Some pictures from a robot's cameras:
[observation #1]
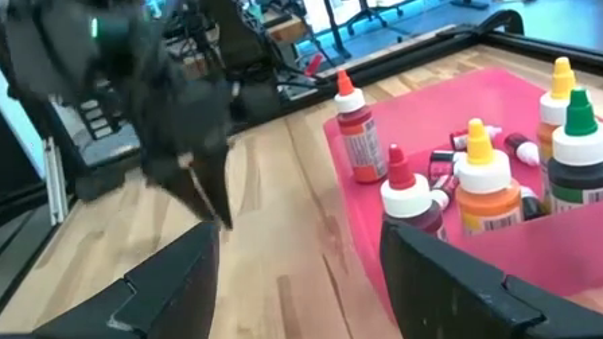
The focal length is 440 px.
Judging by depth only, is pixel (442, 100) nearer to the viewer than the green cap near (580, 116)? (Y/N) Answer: N.
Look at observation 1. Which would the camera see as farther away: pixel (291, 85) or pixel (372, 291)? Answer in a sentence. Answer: The farther one is pixel (291, 85).
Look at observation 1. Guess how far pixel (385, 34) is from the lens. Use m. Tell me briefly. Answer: Close to 3.694 meters.
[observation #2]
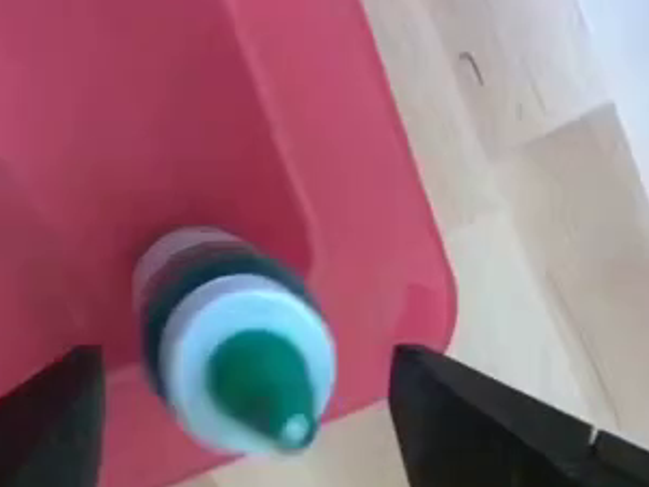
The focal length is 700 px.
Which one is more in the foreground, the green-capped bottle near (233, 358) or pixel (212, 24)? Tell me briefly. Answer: Should be the green-capped bottle near (233, 358).
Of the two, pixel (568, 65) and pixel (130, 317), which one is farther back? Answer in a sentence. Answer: Pixel (568, 65) is the farther one.
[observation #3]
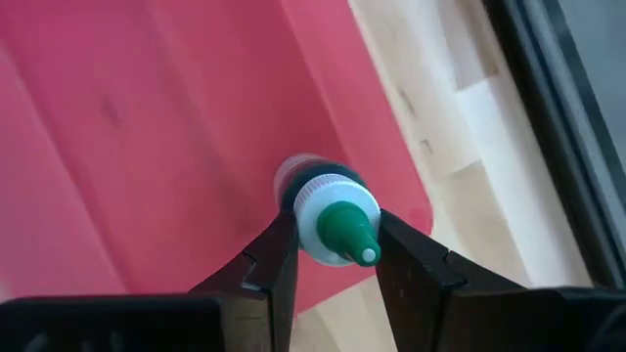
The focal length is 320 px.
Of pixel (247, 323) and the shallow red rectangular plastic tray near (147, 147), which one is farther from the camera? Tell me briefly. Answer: Looks like the shallow red rectangular plastic tray near (147, 147).
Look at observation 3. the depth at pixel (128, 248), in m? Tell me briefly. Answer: Maybe 0.196 meters.
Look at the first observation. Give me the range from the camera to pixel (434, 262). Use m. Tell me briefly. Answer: Approximately 0.088 meters.
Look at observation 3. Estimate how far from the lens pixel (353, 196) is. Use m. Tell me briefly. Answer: 0.099 meters, roughly.
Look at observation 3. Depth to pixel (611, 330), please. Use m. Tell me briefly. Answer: About 0.036 meters from the camera.
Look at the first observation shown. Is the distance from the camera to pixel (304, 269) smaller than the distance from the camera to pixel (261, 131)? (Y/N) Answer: Y.
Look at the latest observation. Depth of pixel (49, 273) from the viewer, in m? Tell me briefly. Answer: About 0.187 meters from the camera.
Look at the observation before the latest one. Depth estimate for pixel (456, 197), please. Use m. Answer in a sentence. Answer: It's 0.222 meters away.
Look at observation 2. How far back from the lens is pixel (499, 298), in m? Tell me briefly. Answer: Estimated at 0.229 meters.
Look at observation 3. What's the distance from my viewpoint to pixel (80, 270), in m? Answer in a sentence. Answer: It's about 0.191 meters away.
